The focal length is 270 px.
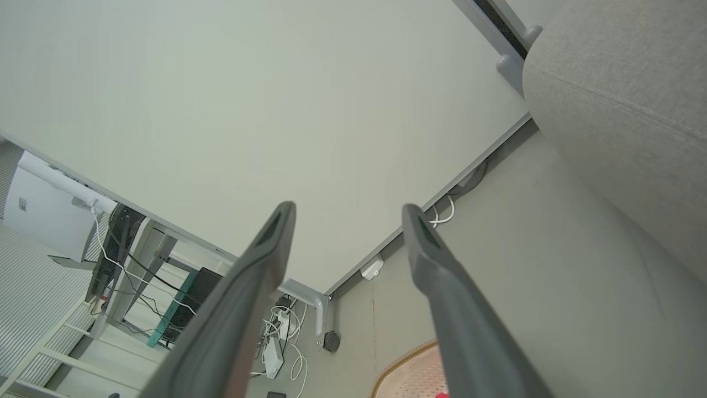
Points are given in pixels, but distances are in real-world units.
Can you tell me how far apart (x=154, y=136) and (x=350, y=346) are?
85.7 cm

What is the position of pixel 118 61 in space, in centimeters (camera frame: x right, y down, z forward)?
(-54.4, -31.8, 60.5)

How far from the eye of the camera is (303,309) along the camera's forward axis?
133.8 cm

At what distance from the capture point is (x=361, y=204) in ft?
2.749

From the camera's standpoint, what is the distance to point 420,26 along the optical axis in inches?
22.99

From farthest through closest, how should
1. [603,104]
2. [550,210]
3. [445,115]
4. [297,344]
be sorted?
[297,344] > [445,115] > [550,210] > [603,104]

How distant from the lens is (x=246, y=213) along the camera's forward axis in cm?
85.2

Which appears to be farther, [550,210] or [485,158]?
[485,158]

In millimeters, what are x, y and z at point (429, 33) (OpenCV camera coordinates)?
(174, -363, 592)

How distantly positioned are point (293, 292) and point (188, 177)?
551mm

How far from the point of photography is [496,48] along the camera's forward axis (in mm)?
610

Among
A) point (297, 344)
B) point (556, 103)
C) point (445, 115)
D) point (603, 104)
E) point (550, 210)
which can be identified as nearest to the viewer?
point (603, 104)

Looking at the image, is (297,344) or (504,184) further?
(297,344)

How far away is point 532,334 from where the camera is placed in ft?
1.594

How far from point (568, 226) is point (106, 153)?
1158 mm

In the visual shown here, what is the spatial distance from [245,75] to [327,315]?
924 millimetres

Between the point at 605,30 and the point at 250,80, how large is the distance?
63.7cm

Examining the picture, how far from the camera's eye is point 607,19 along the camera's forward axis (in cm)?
25.8

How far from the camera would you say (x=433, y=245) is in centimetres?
8.6

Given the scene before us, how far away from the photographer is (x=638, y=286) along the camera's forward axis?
15.56 inches

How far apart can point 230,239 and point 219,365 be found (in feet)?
3.087

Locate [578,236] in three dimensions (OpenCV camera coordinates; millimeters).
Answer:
(441, 76, 510)

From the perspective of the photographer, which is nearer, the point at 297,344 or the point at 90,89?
the point at 90,89
